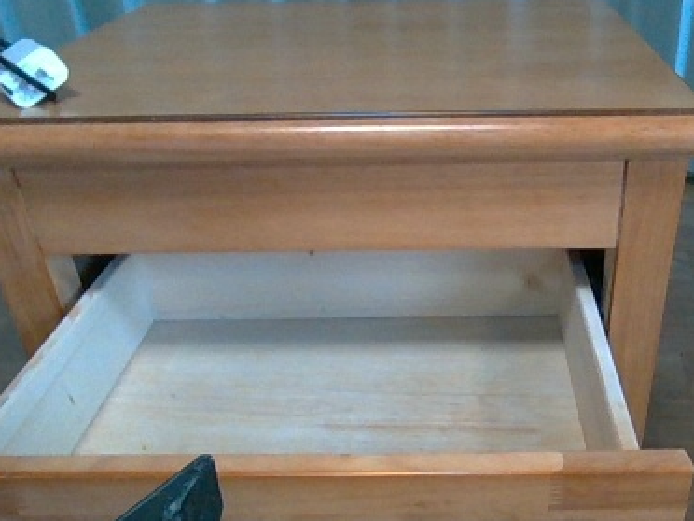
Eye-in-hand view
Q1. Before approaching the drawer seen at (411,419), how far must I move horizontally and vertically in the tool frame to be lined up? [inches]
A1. It's 1.5 in left and 9.7 in down.

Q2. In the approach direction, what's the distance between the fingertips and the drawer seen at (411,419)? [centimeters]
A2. Around 32.1 cm to go.

